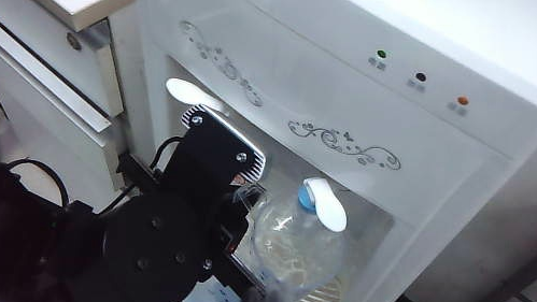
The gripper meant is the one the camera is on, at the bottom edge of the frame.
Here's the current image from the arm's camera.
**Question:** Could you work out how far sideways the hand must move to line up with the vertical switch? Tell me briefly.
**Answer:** Should be 2.1 cm to the right.

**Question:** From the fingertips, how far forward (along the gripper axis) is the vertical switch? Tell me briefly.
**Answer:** Around 19.9 cm to go.

